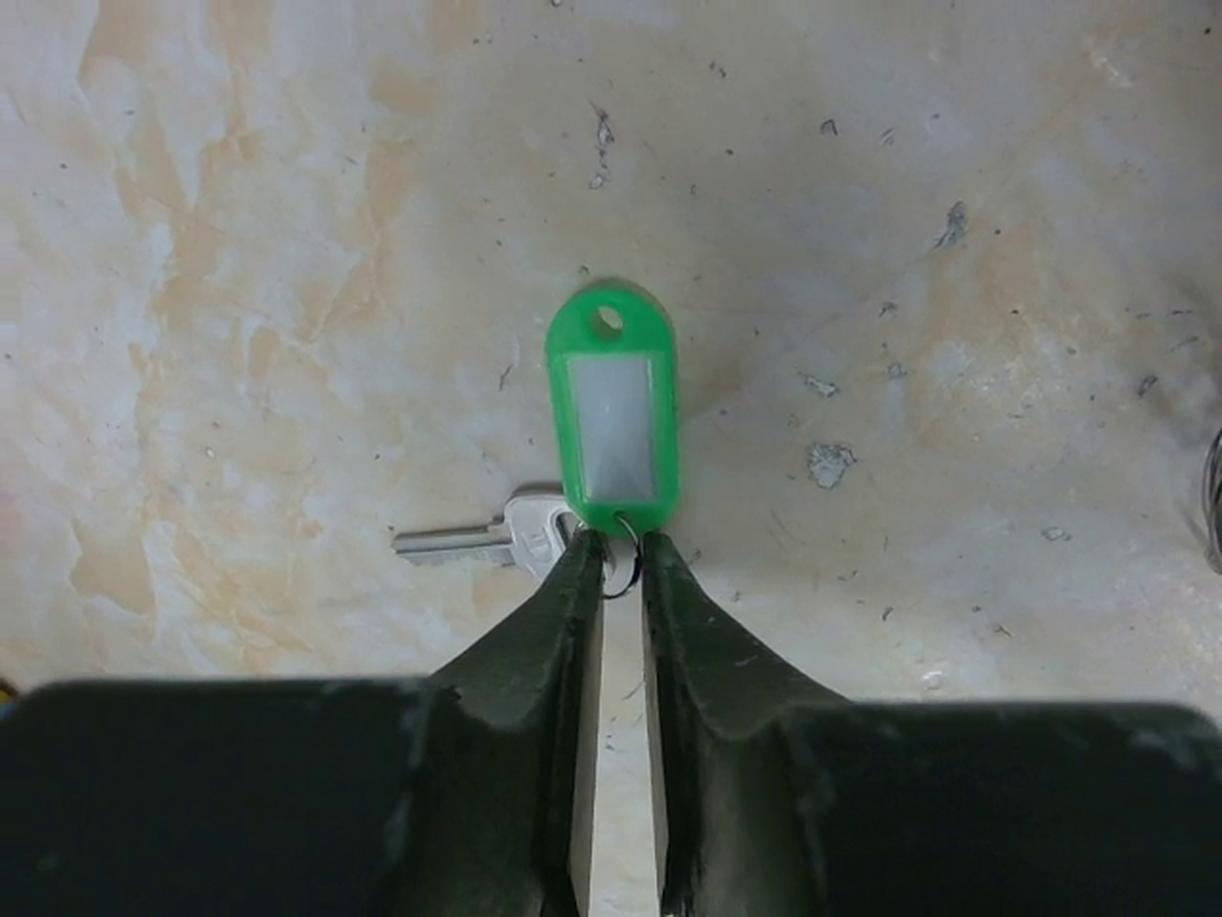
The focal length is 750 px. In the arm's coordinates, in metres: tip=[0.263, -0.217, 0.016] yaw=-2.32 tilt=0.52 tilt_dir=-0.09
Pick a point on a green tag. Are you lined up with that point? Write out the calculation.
Green tag: at (608, 339)
Spot straight below the gripper: (626, 553)
Offset right in the picture ≈ -0.003 m
Offset up in the picture ≈ 0.045 m
Picture right, in the arm's axes = (cos(yaw), sin(yaw)) = (cos(-2.32), sin(-2.32)) = (-0.681, -0.732)
Picture up, in the arm's axes = (-sin(yaw), cos(yaw)) = (0.732, -0.681)
Move = offset right × picture right + offset up × picture up = -0.003 × (-0.681, -0.732) + 0.045 × (0.732, -0.681) = (0.035, -0.028) m
New position = tip + move = (0.263, -0.217) + (0.035, -0.028) = (0.298, -0.245) m
Length of the move = √(0.035² + (-0.028)²) = 0.045 m
Lined up (within 0.02 m)? 0.045 ≥ 0.02, so no
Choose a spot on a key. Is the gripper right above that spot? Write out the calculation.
Key: at (527, 539)
Spot straight below the gripper: (626, 553)
Offset right in the picture ≈ -0.023 m
Offset up in the picture ≈ -0.002 m
Picture right, in the arm's axes = (cos(yaw), sin(yaw)) = (cos(-2.32), sin(-2.32)) = (-0.681, -0.732)
Picture up, in the arm's axes = (-sin(yaw), cos(yaw)) = (0.732, -0.681)
Move = offset right × picture right + offset up × picture up = -0.023 × (-0.681, -0.732) + (-0.002) × (0.732, -0.681) = (0.014, 0.018) m
New position = tip + move = (0.263, -0.217) + (0.014, 0.018) = (0.277, -0.199) m
Length of the move = √(0.014² + 0.018²) = 0.023 m
Lined up (within 0.02 m)? 0.023 ≥ 0.02, so no
